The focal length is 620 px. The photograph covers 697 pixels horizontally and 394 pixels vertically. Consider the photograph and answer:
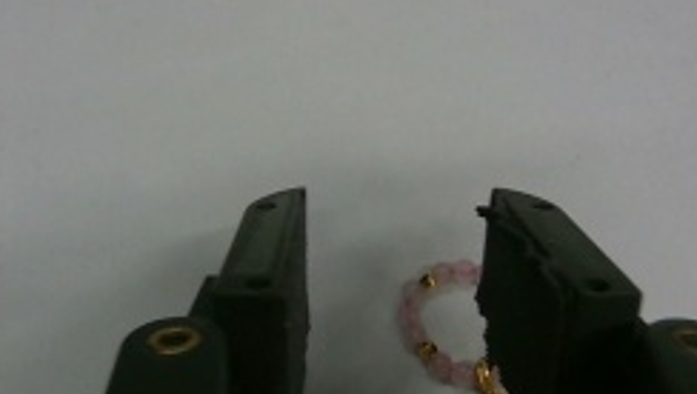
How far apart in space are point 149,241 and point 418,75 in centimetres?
7.2

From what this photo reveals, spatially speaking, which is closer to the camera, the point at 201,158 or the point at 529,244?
the point at 529,244

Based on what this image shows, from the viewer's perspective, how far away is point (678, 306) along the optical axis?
0.403 ft

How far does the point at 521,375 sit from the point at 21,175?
108 mm

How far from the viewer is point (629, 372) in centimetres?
7.2

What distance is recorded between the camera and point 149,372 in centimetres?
6.4

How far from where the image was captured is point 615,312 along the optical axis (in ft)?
0.23

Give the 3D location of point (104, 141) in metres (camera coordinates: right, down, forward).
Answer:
(-0.054, -0.012, 0.135)

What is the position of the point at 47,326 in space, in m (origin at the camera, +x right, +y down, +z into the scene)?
(-0.057, 0.024, 0.114)

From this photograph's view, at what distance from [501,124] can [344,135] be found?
0.119 ft

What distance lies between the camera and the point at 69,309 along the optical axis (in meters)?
0.12

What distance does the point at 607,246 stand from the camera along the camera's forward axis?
5.06 inches

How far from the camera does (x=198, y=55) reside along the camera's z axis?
0.15 m

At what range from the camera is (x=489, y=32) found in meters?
0.16

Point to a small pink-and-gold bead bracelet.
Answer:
(441, 338)

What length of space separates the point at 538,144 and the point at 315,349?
0.224 ft

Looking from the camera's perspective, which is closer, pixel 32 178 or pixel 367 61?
pixel 32 178

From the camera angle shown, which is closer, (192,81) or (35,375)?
(35,375)

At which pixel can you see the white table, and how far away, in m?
[167, 49], 0.149 m
